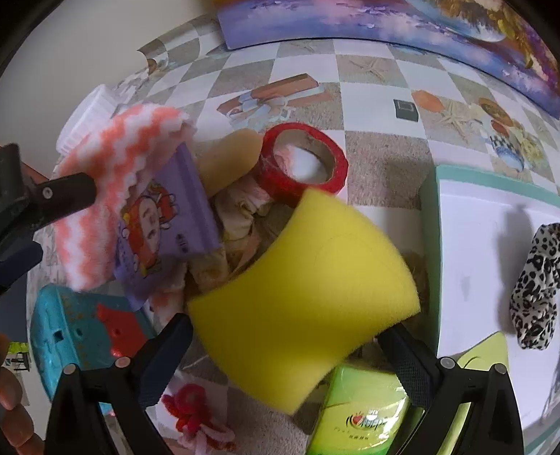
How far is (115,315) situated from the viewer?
108 mm

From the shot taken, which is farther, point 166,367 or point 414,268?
point 414,268

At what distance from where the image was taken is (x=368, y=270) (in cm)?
8.4

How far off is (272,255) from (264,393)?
0.064 metres

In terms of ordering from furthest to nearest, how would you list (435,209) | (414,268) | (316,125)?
1. (316,125)
2. (414,268)
3. (435,209)

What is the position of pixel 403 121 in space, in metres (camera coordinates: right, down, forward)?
(0.098, -0.088, 0.143)

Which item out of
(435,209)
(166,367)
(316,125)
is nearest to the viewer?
(166,367)

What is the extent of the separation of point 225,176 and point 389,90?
6.57 inches

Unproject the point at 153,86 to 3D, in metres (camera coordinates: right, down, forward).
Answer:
(-0.198, -0.228, 0.256)

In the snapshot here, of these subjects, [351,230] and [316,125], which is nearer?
[351,230]

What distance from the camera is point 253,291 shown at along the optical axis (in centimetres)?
8.9

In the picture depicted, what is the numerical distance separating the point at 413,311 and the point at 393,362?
0.082 ft

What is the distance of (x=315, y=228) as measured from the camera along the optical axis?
0.299 feet

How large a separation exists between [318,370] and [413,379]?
1.63 inches

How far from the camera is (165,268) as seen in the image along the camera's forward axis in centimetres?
10.5

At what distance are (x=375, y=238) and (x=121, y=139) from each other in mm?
134

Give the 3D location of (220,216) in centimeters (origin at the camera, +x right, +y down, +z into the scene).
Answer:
(-3.3, -0.7, 12.1)

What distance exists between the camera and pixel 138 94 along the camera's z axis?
26.4 centimetres

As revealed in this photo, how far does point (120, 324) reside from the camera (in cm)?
10.6

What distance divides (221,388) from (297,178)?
150 millimetres

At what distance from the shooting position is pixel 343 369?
8.6cm

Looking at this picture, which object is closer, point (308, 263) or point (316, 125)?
point (308, 263)

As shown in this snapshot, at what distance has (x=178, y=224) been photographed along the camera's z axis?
101mm
